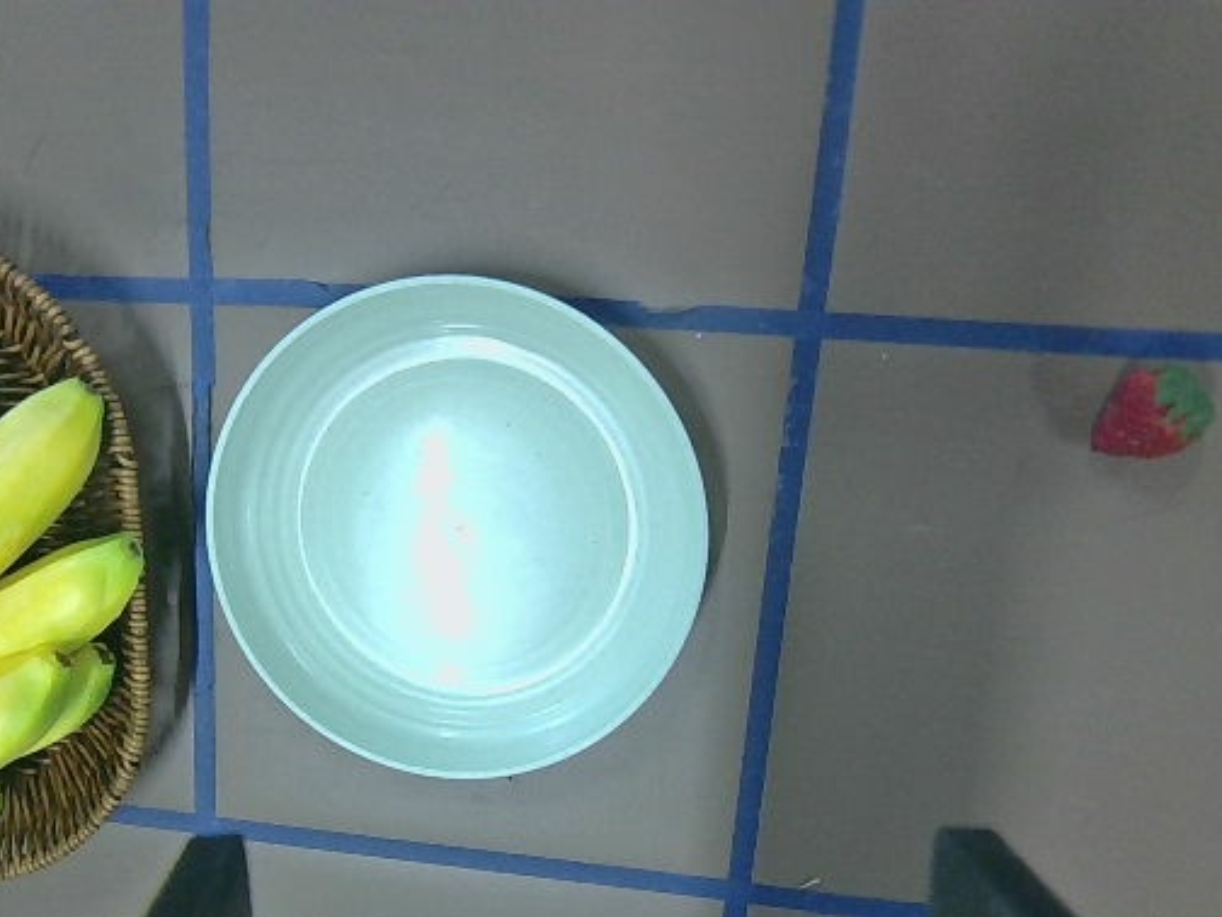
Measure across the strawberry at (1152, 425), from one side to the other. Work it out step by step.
True size ≈ 3.1 cm
Edges: (1152, 367), (1152, 457)
Size in the image = 457 − 367 = 90 px
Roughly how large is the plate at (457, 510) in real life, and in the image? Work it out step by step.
True size ≈ 19.5 cm
Edges: (277, 346), (637, 706)
Size in the image = √((637 − 277)² + (706 − 346)²) = 509 px
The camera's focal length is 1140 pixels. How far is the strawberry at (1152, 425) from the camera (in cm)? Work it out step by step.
Distance = focal length × true size / size in the image = 1140 × 3.1 / 90 = 39.3 cm
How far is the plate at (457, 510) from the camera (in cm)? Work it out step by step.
Distance = focal length × true size / size in the image = 1140 × 19.5 / 509 = 43.7 cm
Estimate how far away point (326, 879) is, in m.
0.510
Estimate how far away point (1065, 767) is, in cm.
44.8
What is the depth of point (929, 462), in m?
0.426
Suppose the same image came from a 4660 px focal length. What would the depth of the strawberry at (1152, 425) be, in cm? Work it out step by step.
Distance = focal length × true size / size in the image = 4660 × 3.1 / 90 = 160.5 cm
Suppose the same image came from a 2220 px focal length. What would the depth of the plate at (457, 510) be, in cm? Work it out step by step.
Distance = focal length × true size / size in the image = 2220 × 19.5 / 509 = 85.0 cm
